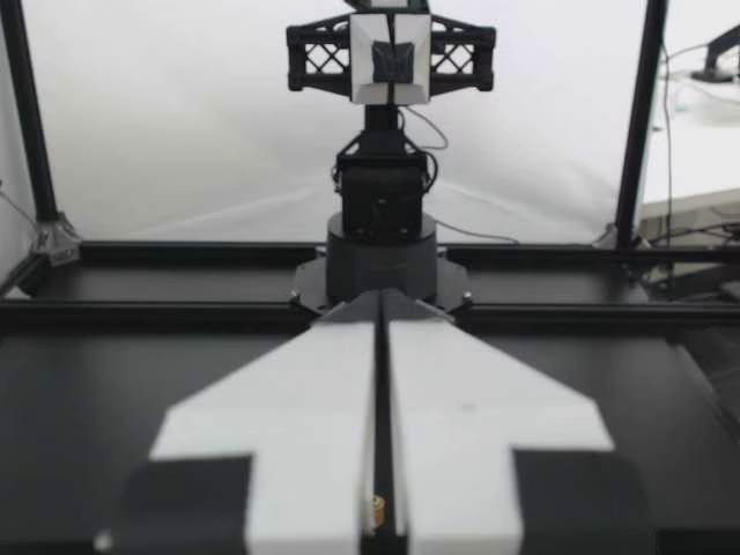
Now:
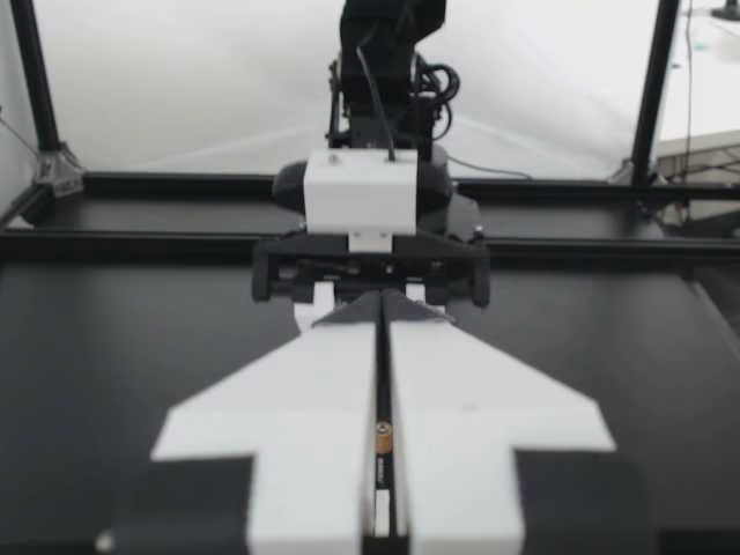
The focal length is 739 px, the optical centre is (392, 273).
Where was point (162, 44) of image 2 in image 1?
[159, 118]
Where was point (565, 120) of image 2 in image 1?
[551, 187]
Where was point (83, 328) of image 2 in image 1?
[80, 401]
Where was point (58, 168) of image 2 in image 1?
[55, 237]
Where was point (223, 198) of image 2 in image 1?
[218, 266]
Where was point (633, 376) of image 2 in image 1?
[621, 442]
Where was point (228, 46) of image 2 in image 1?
[223, 119]
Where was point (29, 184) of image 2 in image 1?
[27, 254]
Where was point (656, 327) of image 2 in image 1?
[643, 392]
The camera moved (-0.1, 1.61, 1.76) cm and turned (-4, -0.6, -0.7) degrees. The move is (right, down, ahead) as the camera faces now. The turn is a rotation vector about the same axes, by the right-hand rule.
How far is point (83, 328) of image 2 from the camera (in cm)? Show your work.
In image 1: (80, 401)
Lens distortion: small
Corrected for the turn = (80, 401) rotated by (4, 0.6, 0.7) degrees = (91, 344)
Disparity in y = 344 − 328 = 16 px
Pixels from centre = 344 − 273 = 71 px
Depth = (focal length × move down − pixels from centre × move ahead) / disparity = (739 × 1.61 − 71 × 1.76) / 16 = (1189.79 − 124.96) / 16 = 1064.83 / 16 = 66.6 cm
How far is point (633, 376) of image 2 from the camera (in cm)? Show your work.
In image 1: (621, 442)
Lens distortion: small
Corrected for the turn = (621, 442) rotated by (4, 0.6, 0.7) degrees = (625, 392)
Disparity in y = 392 − 376 = 16 px
Pixels from centre = 392 − 273 = 119 px
Depth = (focal length × move down − pixels from centre × move ahead) / disparity = (739 × 1.61 − 119 × 1.76) / 16 = (1189.79 − 209.44) / 16 = 980.35 / 16 = 61.3 cm
